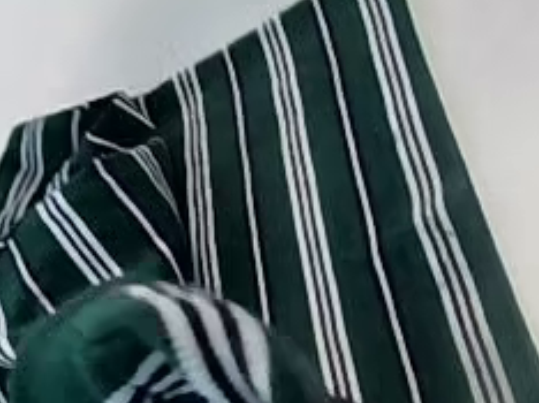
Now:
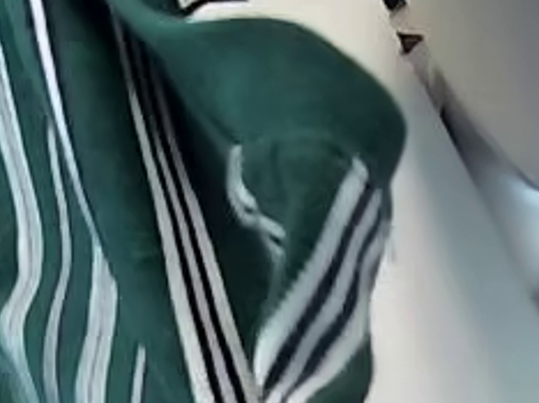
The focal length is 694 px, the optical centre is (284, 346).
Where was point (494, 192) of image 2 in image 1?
out of view
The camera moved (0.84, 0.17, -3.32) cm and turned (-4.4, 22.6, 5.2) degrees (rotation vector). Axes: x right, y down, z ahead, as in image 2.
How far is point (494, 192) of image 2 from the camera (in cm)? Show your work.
Same point in image 1: out of view, so can't triangulate
Estimated depth ≈ 23.0 cm
